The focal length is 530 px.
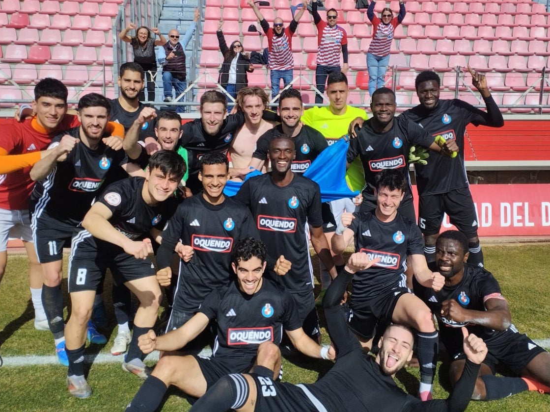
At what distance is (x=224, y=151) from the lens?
6204 mm

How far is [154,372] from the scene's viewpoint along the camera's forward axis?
3986 millimetres

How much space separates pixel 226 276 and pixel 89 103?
193 cm

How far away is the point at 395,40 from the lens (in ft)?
48.3

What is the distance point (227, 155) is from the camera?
251 inches

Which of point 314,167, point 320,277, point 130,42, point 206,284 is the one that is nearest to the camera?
point 206,284

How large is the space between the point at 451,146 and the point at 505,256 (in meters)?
3.53

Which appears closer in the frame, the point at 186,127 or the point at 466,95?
the point at 186,127

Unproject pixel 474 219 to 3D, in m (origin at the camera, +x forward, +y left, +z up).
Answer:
(6.46, -2.45, -0.17)

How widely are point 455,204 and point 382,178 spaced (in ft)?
6.64

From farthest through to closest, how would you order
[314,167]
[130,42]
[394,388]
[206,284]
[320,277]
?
[130,42] > [320,277] > [314,167] > [206,284] > [394,388]

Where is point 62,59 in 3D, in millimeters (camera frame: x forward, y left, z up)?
(12684, 5078, 3517)

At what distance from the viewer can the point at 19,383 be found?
4660 mm

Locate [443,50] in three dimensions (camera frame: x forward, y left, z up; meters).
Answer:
(14.73, -4.70, 4.36)

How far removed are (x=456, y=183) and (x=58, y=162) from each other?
4.45 meters

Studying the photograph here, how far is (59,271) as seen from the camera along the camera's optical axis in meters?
5.11

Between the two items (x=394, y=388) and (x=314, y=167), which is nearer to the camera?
(x=394, y=388)

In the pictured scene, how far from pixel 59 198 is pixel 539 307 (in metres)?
5.44

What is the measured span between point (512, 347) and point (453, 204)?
7.24ft

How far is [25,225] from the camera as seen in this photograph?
546cm

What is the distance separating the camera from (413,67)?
38.6ft

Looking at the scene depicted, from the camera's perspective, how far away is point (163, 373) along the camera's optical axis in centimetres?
398

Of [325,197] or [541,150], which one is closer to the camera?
[325,197]
